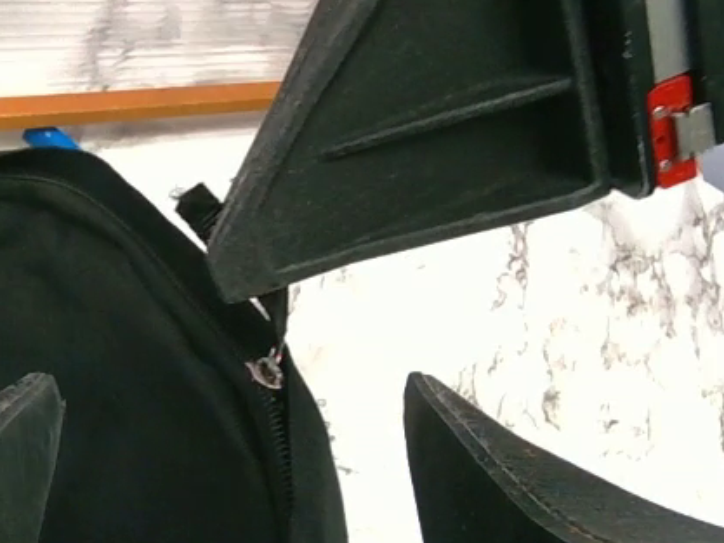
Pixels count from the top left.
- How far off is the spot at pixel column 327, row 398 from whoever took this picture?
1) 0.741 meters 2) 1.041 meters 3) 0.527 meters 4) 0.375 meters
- 4)
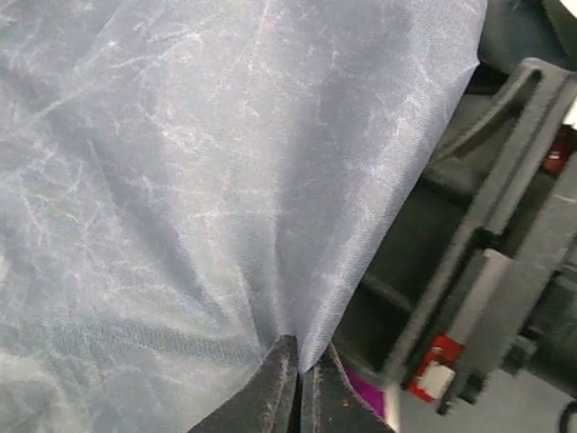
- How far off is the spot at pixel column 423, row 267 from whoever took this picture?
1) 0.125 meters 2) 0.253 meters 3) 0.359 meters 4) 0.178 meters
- 4)
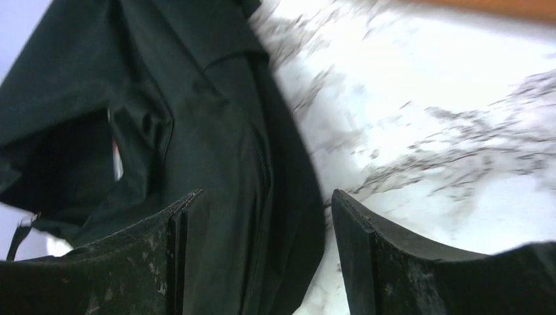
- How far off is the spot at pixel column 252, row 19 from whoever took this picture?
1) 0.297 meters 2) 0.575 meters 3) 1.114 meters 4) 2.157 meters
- 1)
